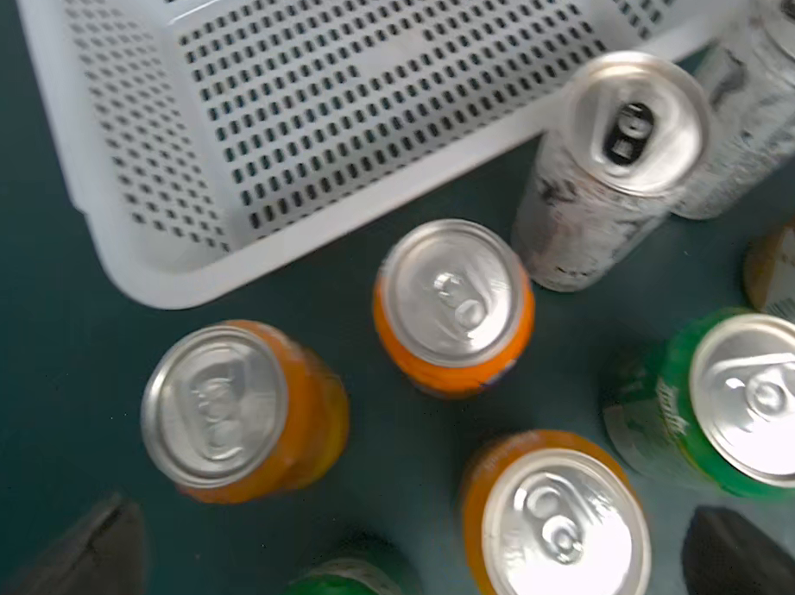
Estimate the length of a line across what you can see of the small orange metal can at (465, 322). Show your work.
Actual span ≈ 6.2 cm
Edges: (403, 239), (504, 374)
Apparent span = √((504 - 403)² + (374 - 239)²) = 169 px
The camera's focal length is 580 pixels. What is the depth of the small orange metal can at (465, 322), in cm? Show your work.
Depth = focal length · actual span / apparent span = 580 · 6.2 / 169 = 21.3 cm
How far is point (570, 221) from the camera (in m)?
0.236
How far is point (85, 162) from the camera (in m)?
0.263
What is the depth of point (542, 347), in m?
0.323
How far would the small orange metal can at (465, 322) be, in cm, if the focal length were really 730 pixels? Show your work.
Depth = focal length · actual span / apparent span = 730 · 6.2 / 169 = 26.8 cm
